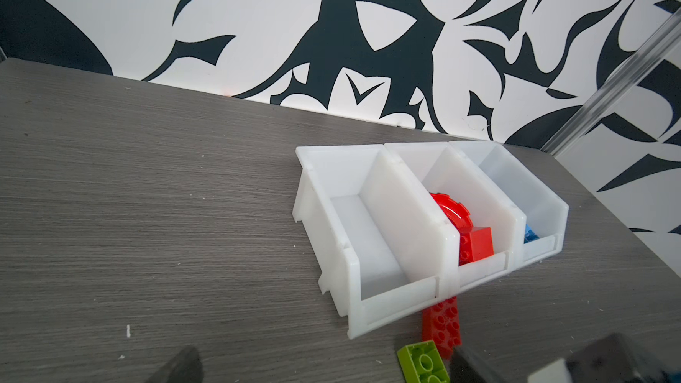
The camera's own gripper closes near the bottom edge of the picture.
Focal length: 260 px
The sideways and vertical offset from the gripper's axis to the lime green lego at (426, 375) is 3.7 inches right and 5.3 inches down.
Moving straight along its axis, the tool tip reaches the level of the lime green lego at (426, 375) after 3.3 inches.
